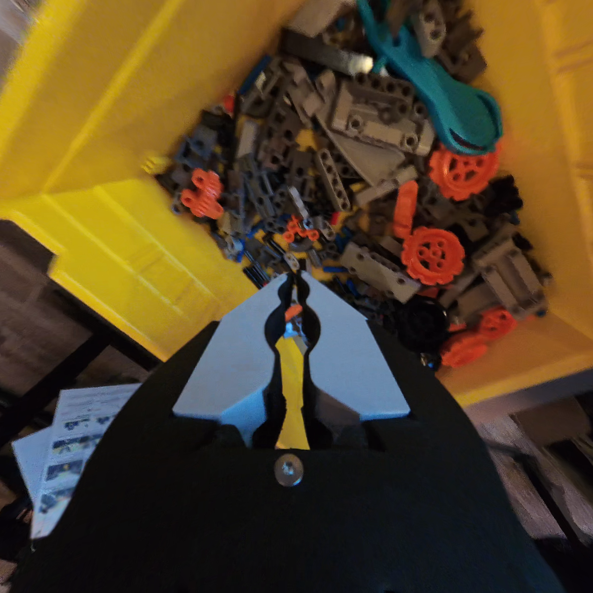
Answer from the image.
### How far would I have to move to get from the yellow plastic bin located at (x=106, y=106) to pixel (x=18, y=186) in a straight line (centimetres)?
4.7

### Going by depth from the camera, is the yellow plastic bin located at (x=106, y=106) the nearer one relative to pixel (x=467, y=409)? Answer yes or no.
yes

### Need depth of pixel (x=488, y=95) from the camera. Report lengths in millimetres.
124

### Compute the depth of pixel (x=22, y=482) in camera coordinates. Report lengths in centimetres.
107.7

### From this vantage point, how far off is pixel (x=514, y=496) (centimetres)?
177.4

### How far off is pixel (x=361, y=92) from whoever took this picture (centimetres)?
12.6

